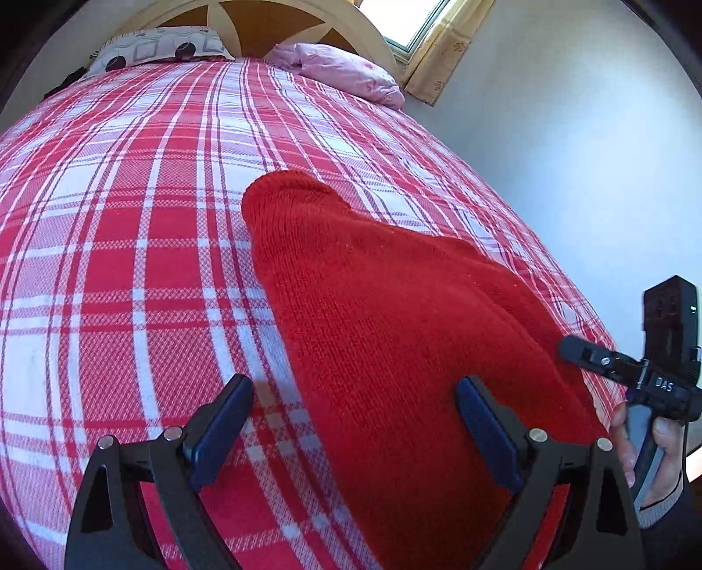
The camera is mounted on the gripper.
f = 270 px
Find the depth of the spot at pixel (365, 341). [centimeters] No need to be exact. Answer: Approximately 11cm.
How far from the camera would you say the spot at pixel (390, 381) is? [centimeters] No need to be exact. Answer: That's 10cm.
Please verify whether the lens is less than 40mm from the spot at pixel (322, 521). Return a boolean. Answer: False
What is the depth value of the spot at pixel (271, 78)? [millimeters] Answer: It's about 583mm away.
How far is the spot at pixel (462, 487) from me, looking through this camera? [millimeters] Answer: 85mm from the camera.
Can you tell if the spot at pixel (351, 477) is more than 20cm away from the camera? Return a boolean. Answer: False
